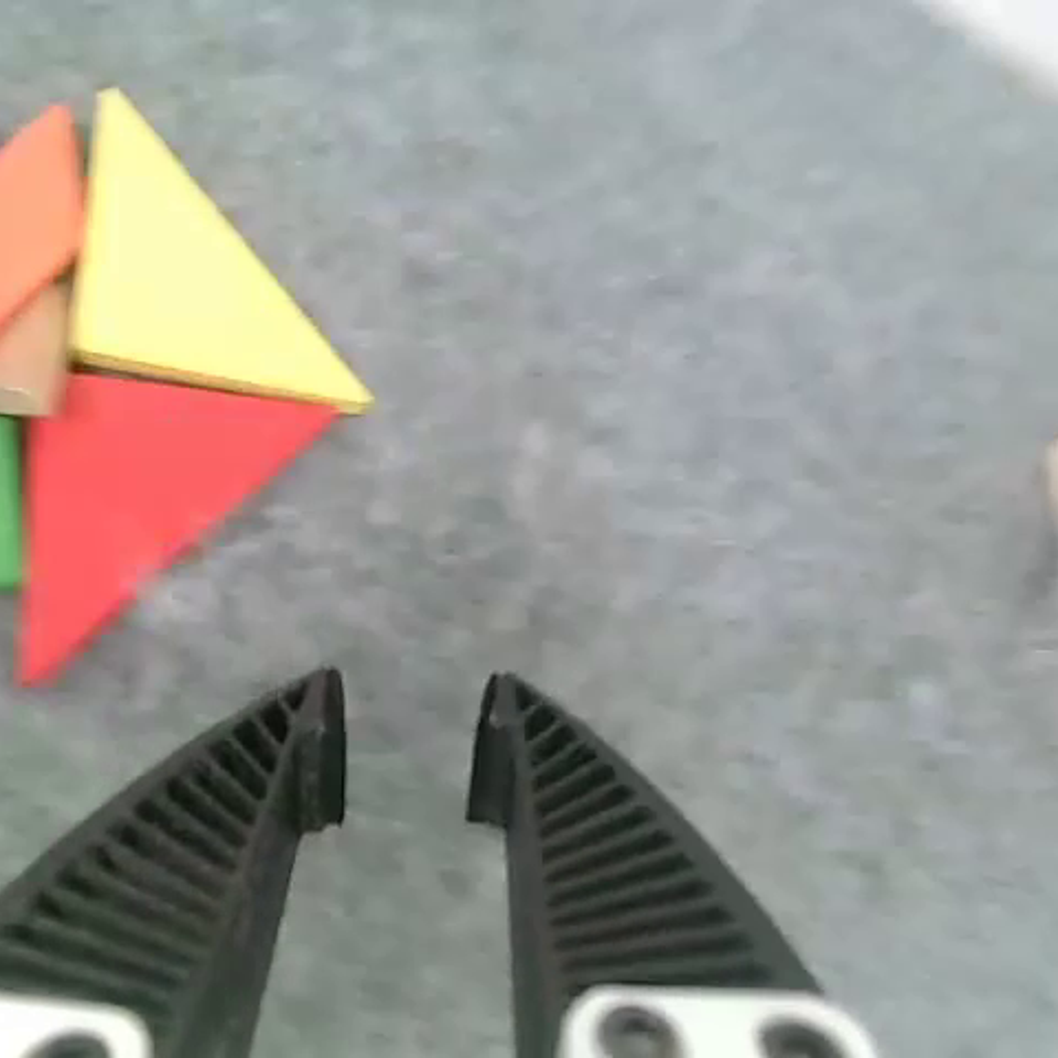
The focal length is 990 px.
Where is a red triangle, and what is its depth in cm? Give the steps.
Location: (142, 492)
Edges: (60, 414), (184, 552)
Apparent size = √((184 - 60)² + (552 - 414)²) = 186 px
Real size ≈ 4.0 cm
Depth = focal length · real size / apparent size = 990 · 4.0 / 186 = 21.3 cm
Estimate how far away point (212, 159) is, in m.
0.24
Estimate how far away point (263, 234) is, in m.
0.25
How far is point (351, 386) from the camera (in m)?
0.24
